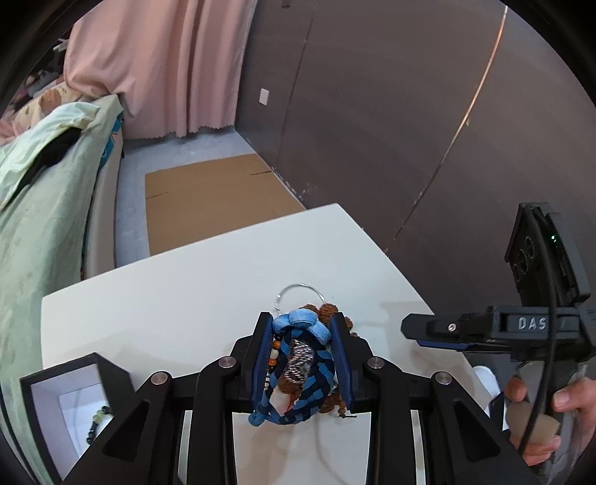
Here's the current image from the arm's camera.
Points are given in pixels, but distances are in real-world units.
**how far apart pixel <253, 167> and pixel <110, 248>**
~86.7 centimeters

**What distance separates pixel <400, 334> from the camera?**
~22.4 centimeters

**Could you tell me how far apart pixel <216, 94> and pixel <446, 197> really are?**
~141.8 centimeters

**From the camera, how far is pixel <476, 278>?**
~46.3 centimeters

